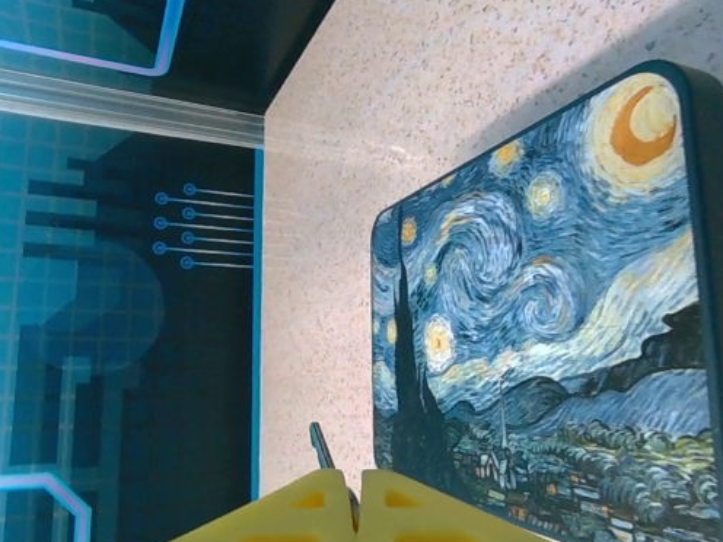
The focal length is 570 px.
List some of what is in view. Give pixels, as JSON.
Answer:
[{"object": "key", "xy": [319, 449]}]

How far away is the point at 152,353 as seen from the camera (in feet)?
2.532

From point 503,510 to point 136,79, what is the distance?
755 mm

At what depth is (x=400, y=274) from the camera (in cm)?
26.1

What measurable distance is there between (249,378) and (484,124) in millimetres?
589

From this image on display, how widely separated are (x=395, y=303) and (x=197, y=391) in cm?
59.8

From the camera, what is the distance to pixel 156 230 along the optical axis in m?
0.806

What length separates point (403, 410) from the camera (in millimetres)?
251

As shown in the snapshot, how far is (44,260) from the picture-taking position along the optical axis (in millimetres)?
737

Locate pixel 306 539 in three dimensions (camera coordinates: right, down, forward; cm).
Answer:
(-0.7, 3.3, 6.9)

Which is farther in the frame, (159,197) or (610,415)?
(159,197)

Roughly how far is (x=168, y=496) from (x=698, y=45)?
75.8cm

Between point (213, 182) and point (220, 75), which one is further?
point (213, 182)

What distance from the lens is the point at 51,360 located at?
0.718 meters

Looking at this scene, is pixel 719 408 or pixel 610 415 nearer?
pixel 719 408

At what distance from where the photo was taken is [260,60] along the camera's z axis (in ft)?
2.387

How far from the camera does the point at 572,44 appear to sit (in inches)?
11.00

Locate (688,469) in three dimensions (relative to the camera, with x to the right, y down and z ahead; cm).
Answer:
(7.5, 4.6, 13.0)
